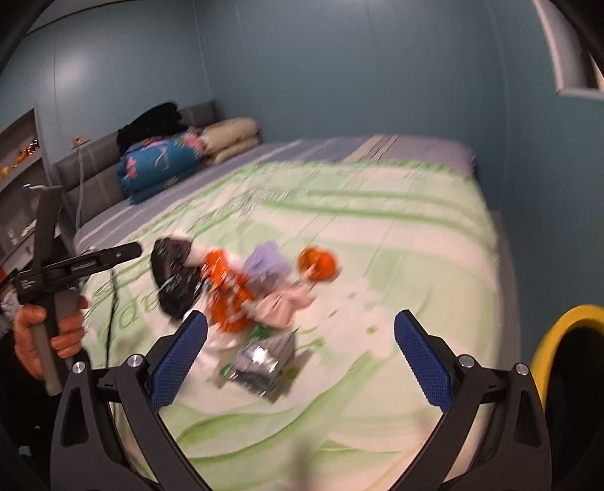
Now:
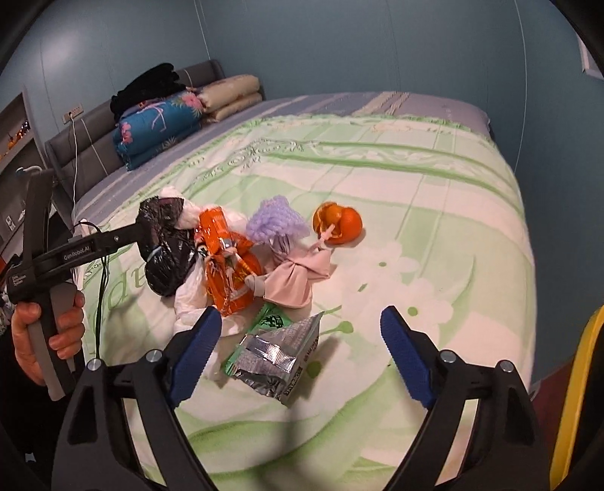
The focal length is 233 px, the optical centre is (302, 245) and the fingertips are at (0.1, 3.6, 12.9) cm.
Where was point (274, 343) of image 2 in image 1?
[260, 348]
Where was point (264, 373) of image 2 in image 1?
[252, 372]
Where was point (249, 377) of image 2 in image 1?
[242, 380]
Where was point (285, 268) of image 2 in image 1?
[272, 298]
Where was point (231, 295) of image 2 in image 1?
[231, 318]
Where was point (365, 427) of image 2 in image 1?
[331, 416]
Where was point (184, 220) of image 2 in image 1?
[192, 258]
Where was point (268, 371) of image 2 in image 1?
[255, 370]
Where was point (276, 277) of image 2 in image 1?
[265, 304]
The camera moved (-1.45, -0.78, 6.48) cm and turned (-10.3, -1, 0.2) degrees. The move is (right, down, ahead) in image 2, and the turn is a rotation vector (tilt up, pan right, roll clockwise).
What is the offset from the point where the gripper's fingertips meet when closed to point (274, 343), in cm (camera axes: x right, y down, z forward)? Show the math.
Same point in image 1: (260, 348)
Lens distortion: too large to triangulate
Estimated depth ≈ 15.0 cm
Right of the camera ≈ -2.0 cm
Down from the camera ≈ 6.8 cm
Offset = (right, down, depth) - fingertips = (-2.0, 6.8, 15.0) - (0.1, 3.6, 12.9) = (-2.1, 3.2, 2.1) cm
Between the fingers? no
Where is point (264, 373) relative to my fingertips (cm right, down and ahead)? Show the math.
Same point in image 1: (252, 372)
Lens distortion: large, but it mostly cancels out here
Corrected for the turn = (252, 372) rotated by (10.3, 1, -0.2) degrees = (260, 322)
Shift in y = 322 - 373 = -51 px
Pixels from centre = 322 - 245 = 77 px
Depth = (focal length × move down - pixels from centre × move ahead) / shift = (233 × (-0.78) - 77 × 6.48) / (-51) = (-181.74 - 498.96) / (-51) = -680.7 / (-51) = 13.3 cm
Right of the camera ≈ -2.5 cm
Down from the camera ≈ 8.2 cm
Offset = (right, down, depth) - fingertips = (-2.5, 8.2, 13.3) - (0.1, 3.6, 12.9) = (-2.6, 4.6, 0.4) cm
Between the fingers? no
